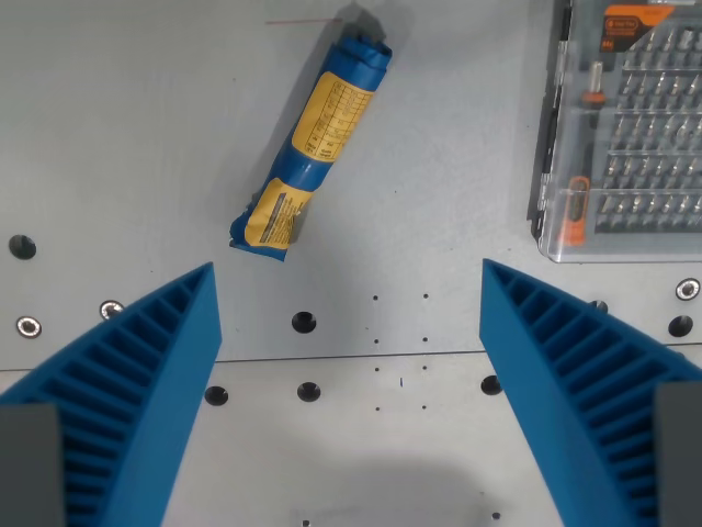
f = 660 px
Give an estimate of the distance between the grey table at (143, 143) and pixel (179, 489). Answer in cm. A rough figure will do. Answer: about 29cm
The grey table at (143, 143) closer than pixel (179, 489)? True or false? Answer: true
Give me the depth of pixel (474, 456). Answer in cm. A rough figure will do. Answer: about 54cm
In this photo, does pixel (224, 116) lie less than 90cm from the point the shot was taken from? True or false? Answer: true
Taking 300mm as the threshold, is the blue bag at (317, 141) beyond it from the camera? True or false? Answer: true
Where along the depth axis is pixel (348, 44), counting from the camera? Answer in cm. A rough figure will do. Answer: about 38cm
